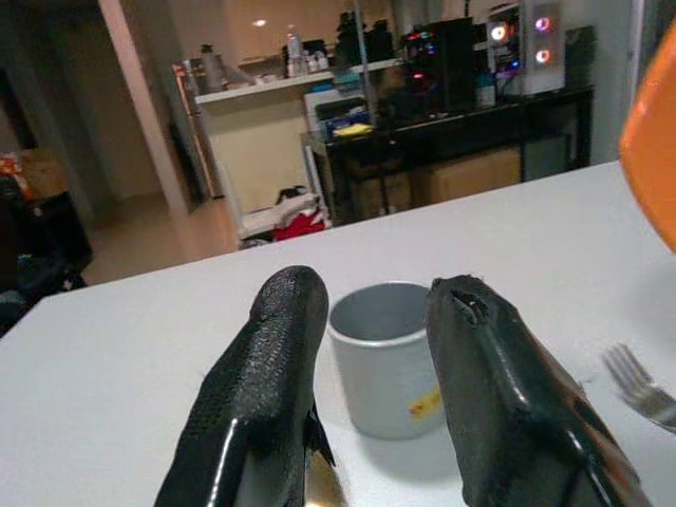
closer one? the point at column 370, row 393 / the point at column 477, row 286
The point at column 477, row 286
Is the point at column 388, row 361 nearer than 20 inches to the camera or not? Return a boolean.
True
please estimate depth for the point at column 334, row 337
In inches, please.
Around 10.2 inches
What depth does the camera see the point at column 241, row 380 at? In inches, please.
Around 2.4 inches
